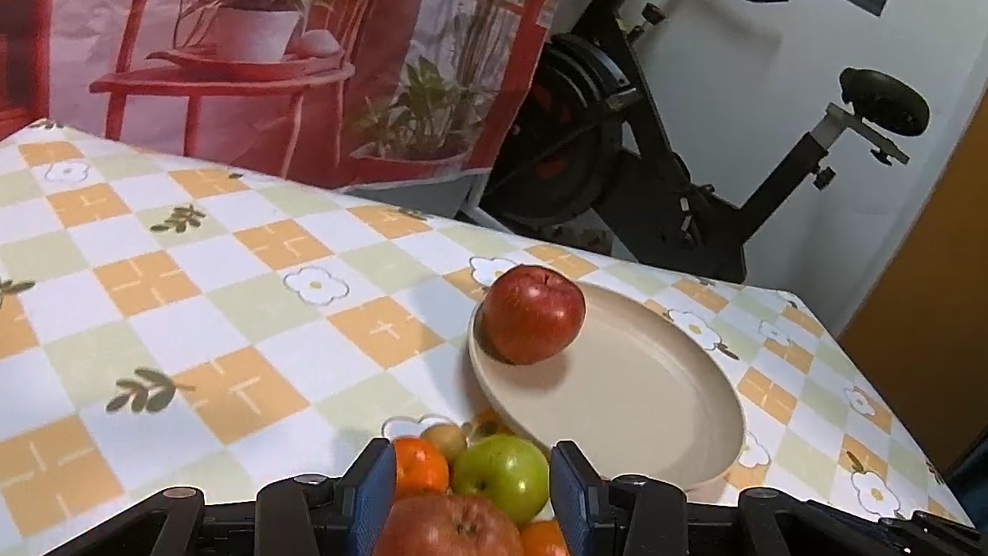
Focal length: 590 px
Which lies at a shorter distance from the camera: the plate at (644, 401) or the exercise bike?
The plate at (644, 401) and the exercise bike differ in depth, and the closer of them is the plate.

Measure the width of the large reddish apple at (533, 308) from the image. Round it.
From the image, the width of the large reddish apple at (533, 308) is estimated at 0.06 m.

From where this photo was taken, how far away is the large reddish apple at (533, 308)? Round it.
The camera sees the large reddish apple at (533, 308) at a depth of 0.34 m.

